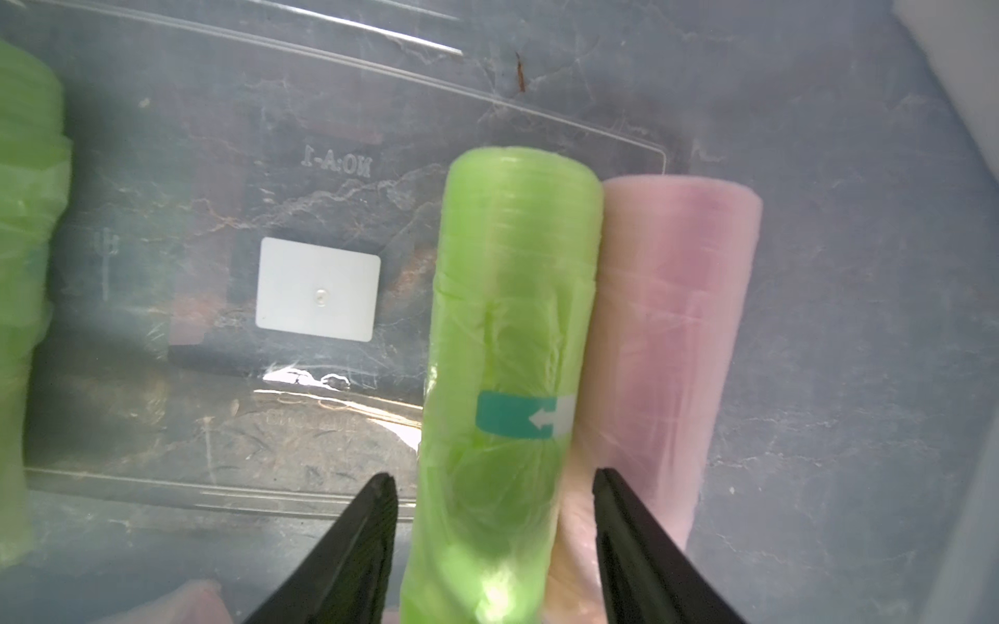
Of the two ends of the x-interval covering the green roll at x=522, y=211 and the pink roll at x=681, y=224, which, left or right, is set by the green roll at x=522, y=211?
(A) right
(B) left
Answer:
B
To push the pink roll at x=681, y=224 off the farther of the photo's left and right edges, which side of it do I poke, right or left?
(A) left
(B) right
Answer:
B
